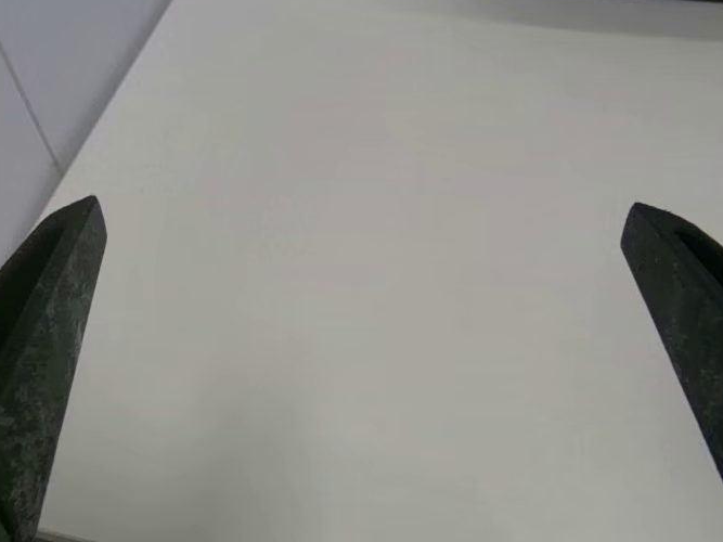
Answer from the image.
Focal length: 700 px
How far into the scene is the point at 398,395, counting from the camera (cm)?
32.2 cm
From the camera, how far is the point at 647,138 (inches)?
16.5 in
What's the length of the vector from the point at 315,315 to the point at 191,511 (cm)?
10.7 cm
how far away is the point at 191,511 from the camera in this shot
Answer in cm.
29.0 cm
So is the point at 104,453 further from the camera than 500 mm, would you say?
No
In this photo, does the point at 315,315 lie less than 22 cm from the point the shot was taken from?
No
